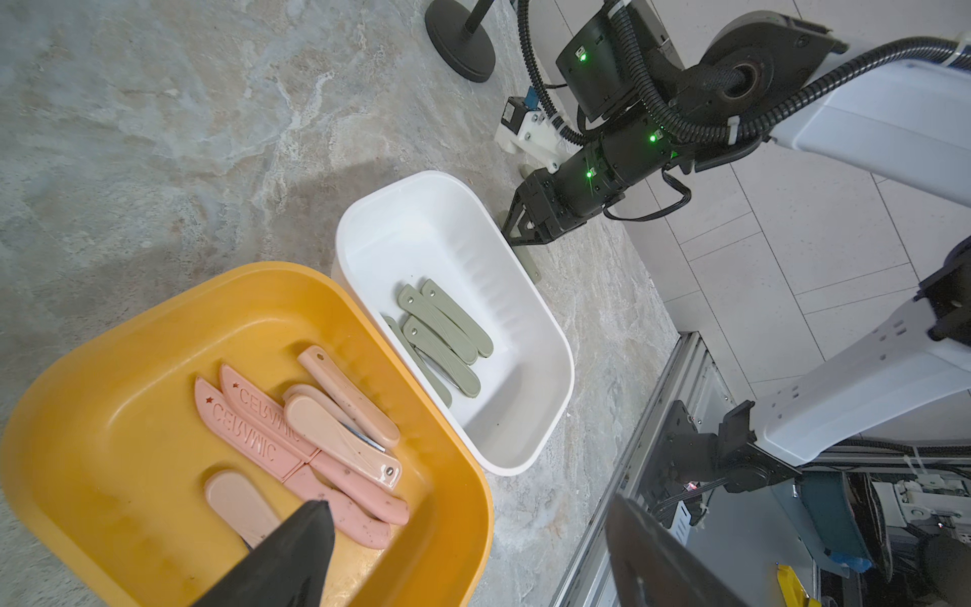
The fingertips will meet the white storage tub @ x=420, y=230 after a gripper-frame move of 5.7 cm to the left, 0.0 cm up and 28.9 cm forward.
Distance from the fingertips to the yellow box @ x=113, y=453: 22.2 cm.
